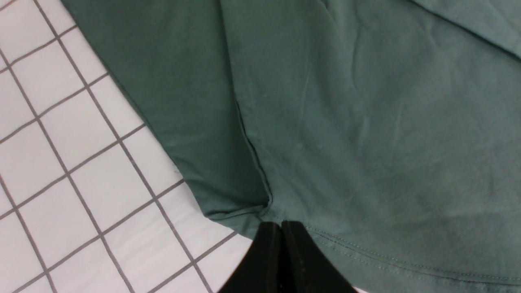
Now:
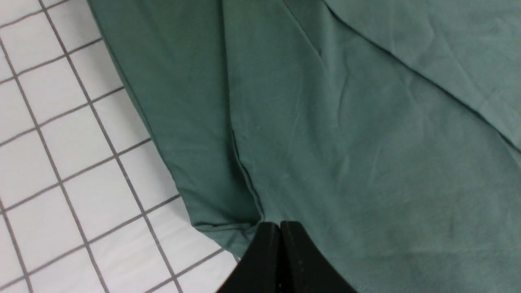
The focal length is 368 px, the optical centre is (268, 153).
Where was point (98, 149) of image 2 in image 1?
[100, 136]
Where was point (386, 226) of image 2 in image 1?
[415, 190]
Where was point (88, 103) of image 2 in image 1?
[84, 87]
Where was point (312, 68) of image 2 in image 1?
[320, 23]
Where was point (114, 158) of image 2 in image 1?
[117, 143]
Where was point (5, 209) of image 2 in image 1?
[16, 206]
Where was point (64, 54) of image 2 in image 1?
[55, 38]
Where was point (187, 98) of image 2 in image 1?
[187, 71]
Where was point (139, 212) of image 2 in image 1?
[150, 197]
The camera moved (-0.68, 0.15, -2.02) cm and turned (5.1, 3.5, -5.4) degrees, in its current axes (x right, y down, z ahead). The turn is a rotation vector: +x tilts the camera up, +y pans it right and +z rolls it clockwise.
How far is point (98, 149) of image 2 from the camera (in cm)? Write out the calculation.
Match in image 1: (100, 136)
Lens distortion: small
Without the rotation = (100, 136) rotated by (-5.1, -3.5, 5.4) degrees = (73, 151)
Parallax in x = 73 - 98 = -25 px
Pixels from centre = 73 - 268 = -195 px
Depth = (focal length × move right - pixels from centre × move ahead) / parallax = (368 × (-0.68) - (-195) × (-2.02)) / (-25) = (-250.24 - 393.9) / (-25) = -644.14 / (-25) = 25.8 cm
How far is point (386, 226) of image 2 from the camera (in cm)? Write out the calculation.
Match in image 1: (415, 190)
Lens distortion: small
Without the rotation = (415, 190) rotated by (-5.1, -3.5, 5.4) degrees = (386, 235)
Parallax in y = 235 - 226 = 9 px, too small to triangulate
Depth by eye ≈ 25.3 cm
